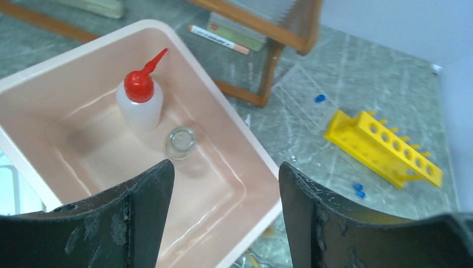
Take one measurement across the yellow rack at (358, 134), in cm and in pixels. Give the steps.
Physical span ~ 24.8 cm
Opposite edges: (335, 114), (438, 186)
Apparent span = sqrt((438 - 335)**2 + (186 - 114)**2) = 126 px
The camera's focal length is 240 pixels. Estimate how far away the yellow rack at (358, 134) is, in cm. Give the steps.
Depth = focal length * physical span / apparent span = 240 * 24.8 / 126 = 47.2 cm
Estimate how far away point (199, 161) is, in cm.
41.8
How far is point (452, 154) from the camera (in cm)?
69.7
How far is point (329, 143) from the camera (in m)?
0.529
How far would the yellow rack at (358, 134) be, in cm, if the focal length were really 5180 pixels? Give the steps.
Depth = focal length * physical span / apparent span = 5180 * 24.8 / 126 = 1019.6 cm
